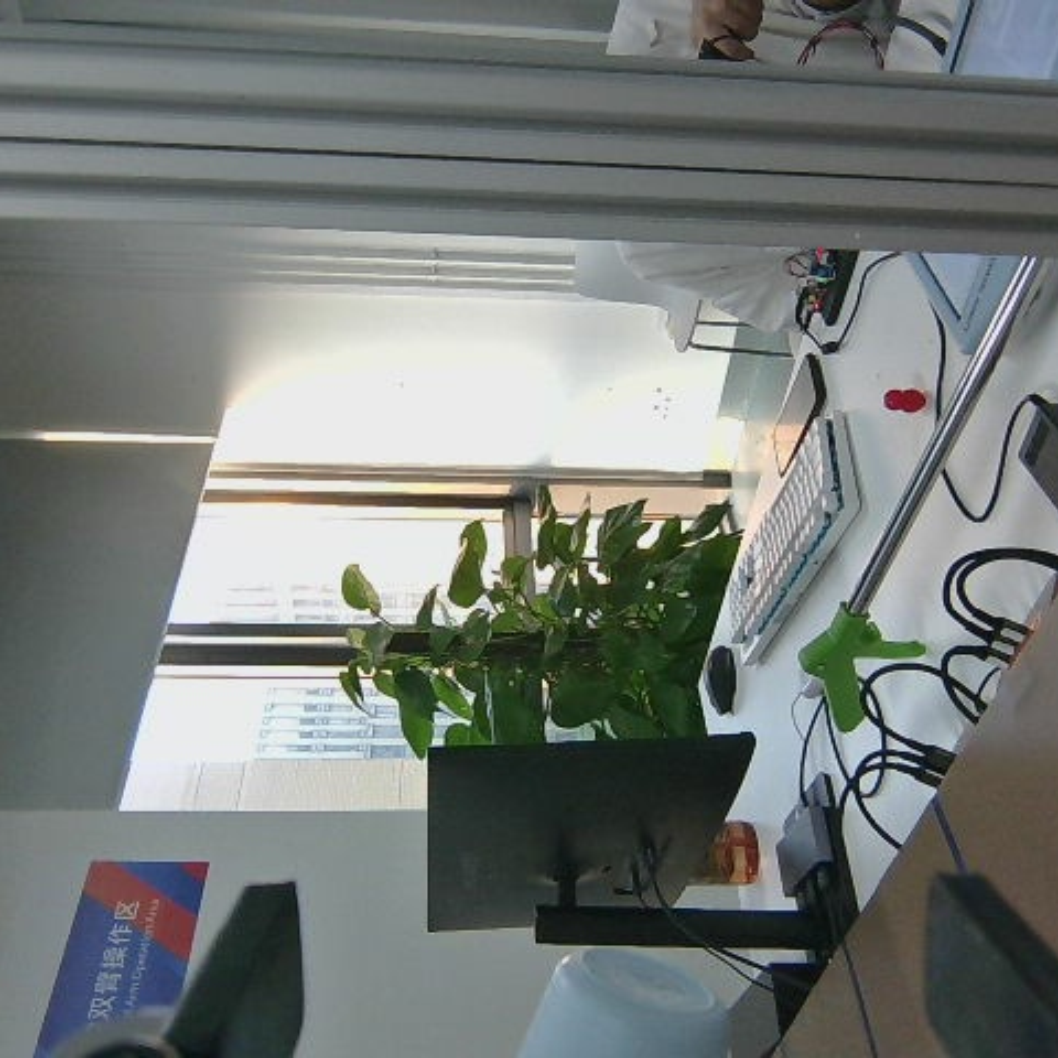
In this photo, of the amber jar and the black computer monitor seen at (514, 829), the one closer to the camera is the black computer monitor.
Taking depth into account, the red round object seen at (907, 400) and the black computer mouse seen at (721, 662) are 717 mm apart.
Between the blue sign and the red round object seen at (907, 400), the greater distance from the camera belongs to the blue sign.
